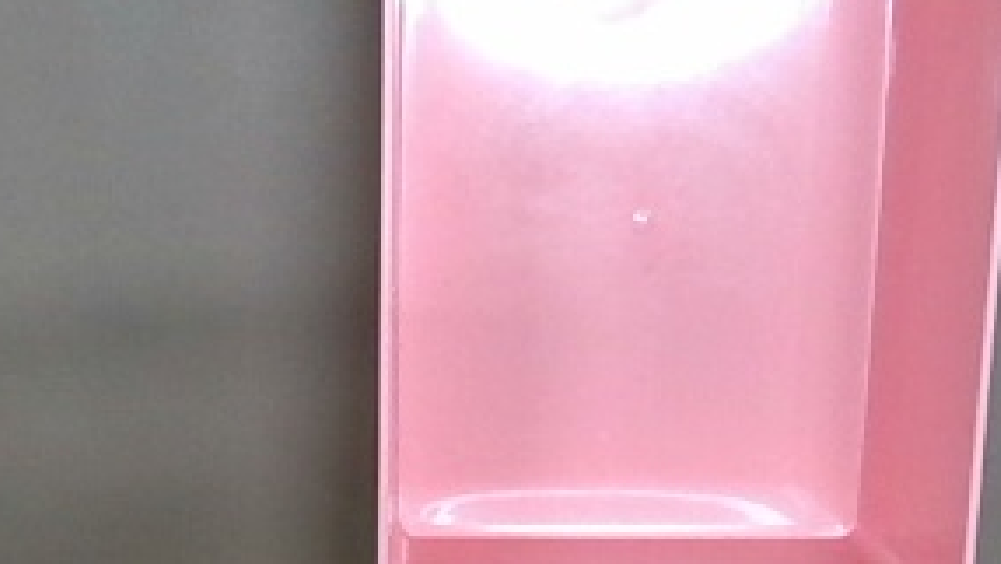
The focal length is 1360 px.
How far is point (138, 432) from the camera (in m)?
0.637
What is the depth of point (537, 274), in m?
0.625
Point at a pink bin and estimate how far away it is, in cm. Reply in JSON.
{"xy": [698, 47], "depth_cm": 60.6}
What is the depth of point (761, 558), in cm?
62.8
